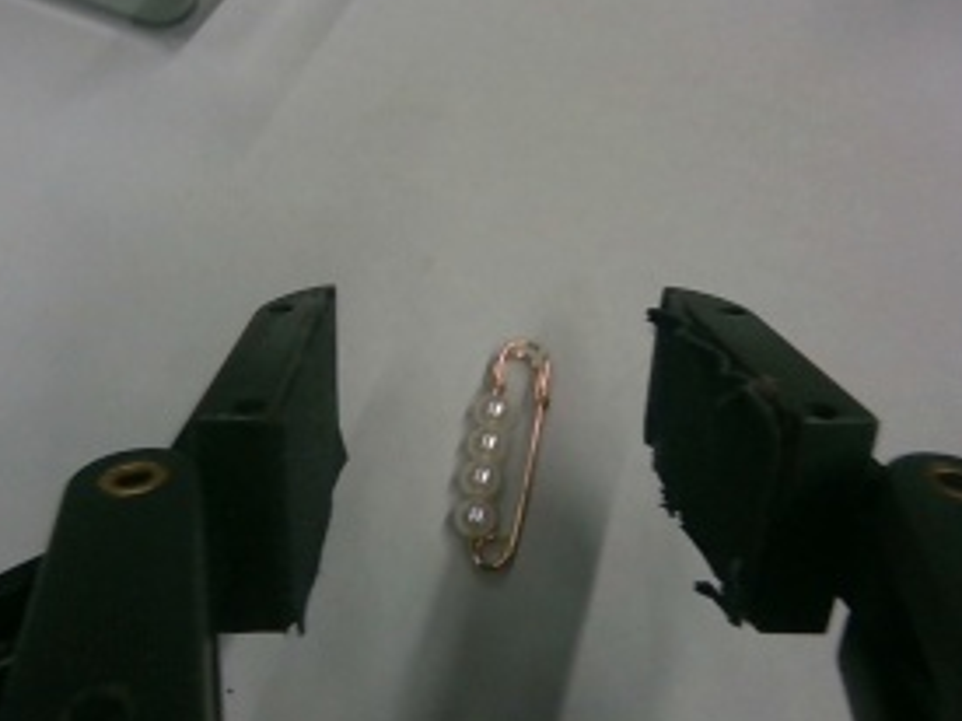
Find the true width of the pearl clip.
1.2cm
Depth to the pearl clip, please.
12.4cm
